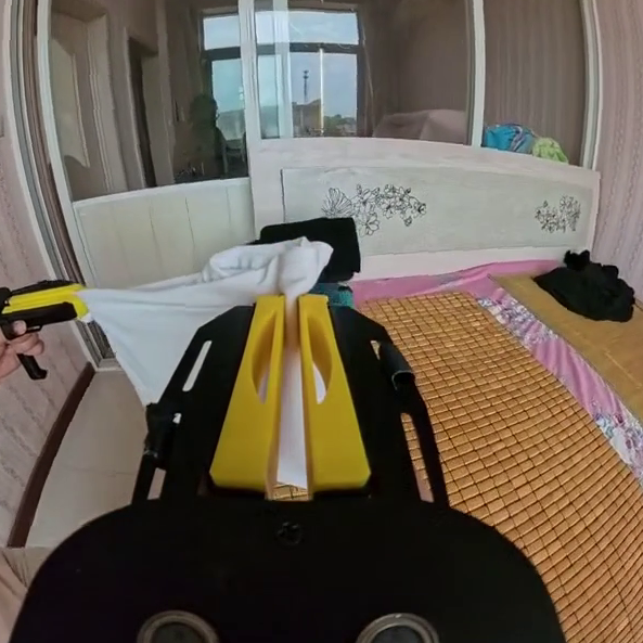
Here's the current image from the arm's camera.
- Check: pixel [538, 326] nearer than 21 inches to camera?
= No.
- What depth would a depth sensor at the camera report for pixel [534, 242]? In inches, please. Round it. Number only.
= 52
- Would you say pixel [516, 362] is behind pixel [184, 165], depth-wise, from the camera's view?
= No.
